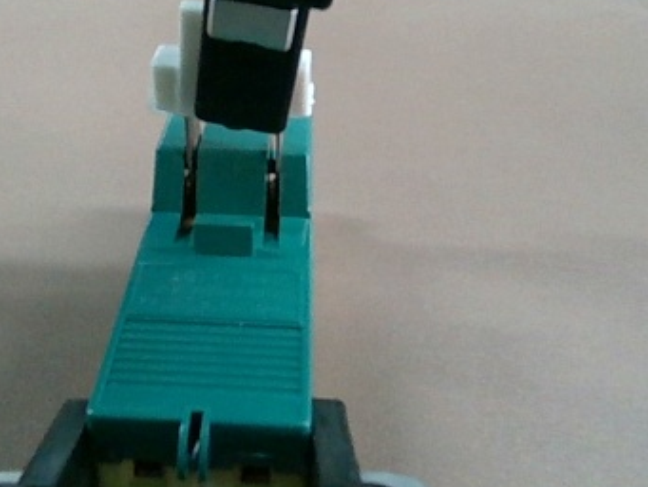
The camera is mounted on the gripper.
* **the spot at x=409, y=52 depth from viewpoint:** 38.7 centimetres
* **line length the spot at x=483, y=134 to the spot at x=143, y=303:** 19.2 centimetres
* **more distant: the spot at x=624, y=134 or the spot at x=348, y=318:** the spot at x=624, y=134
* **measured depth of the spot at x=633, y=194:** 27.7 centimetres
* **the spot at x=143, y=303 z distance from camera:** 16.4 centimetres
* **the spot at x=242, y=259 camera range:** 17.8 centimetres
